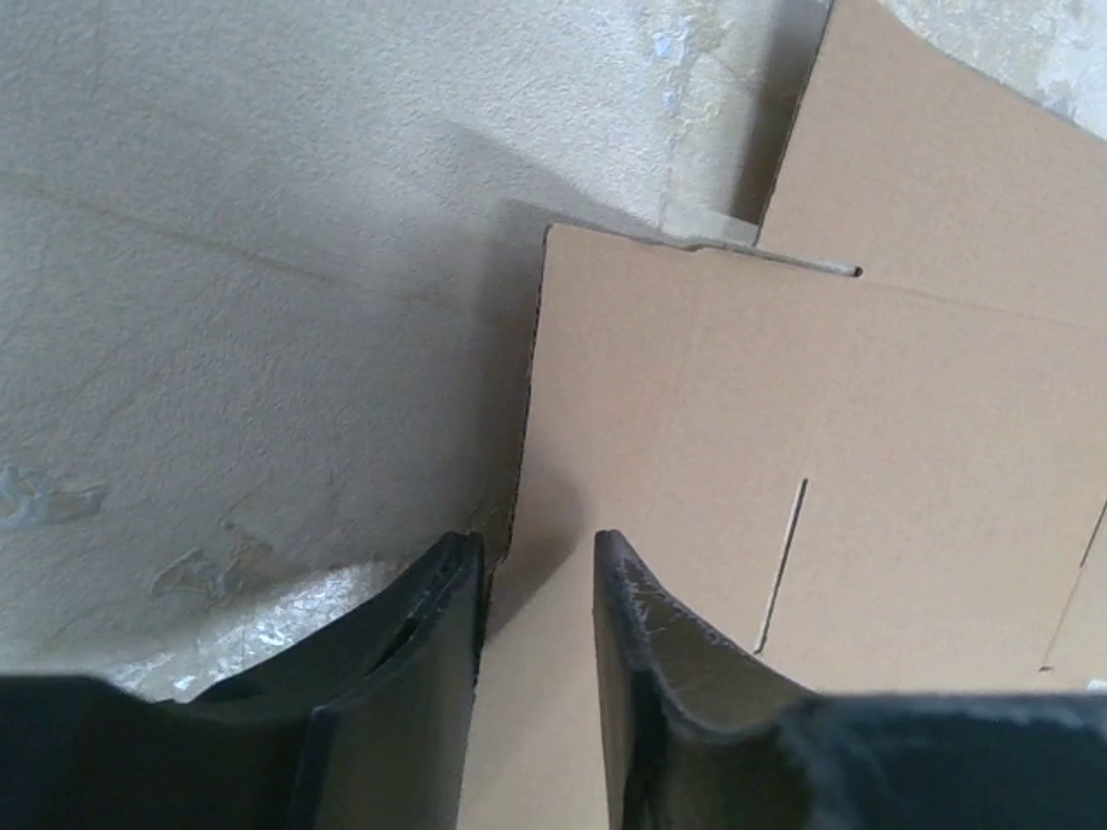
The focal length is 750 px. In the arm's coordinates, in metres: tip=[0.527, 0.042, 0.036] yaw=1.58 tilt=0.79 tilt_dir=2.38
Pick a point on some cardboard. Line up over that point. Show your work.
Cardboard: pixel (948, 189)
Where the gripper would land: (511, 530)
Gap right in the image ~ 0.139 m
Gap up in the image ~ 0.070 m
Image right, in the arm's axes = (cos(yaw), sin(yaw)) = (cos(1.58), sin(1.58)) = (-0.009, 1.000)
Image up, in the arm's axes = (-sin(yaw), cos(yaw)) = (-1.000, -0.009)
Move = gap right * image right + gap up * image up = 0.139 * (-0.009, 1.000) + 0.070 * (-1.000, -0.009) = (-0.071, 0.138) m
Target = tip + move = (0.527, 0.042) + (-0.071, 0.138) = (0.456, 0.180) m
Distance to move = sqrt((-0.071)**2 + 0.138**2) = 0.155 m
Already lined up (within 0.02 m)? 0.155 >= 0.02, so no
